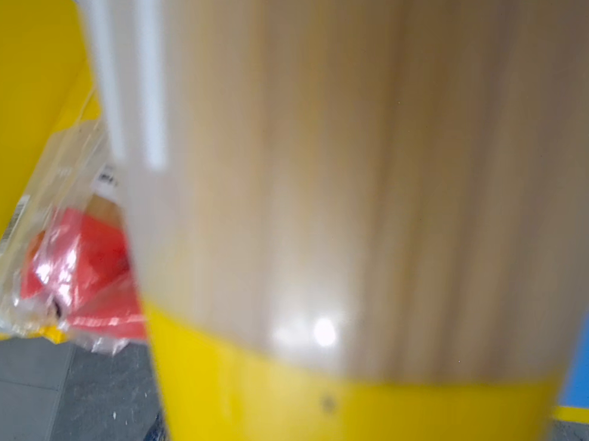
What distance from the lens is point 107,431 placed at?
27.83 inches

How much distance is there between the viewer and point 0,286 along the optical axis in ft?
0.71

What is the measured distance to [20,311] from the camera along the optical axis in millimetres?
210

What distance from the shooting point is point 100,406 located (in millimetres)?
740

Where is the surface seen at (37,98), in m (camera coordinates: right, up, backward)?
(-0.173, 0.077, -0.293)

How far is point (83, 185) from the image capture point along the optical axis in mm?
188

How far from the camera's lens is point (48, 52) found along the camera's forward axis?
0.990 ft

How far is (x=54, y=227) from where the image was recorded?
0.18 meters

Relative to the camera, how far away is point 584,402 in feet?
1.02

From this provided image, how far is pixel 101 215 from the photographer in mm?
184
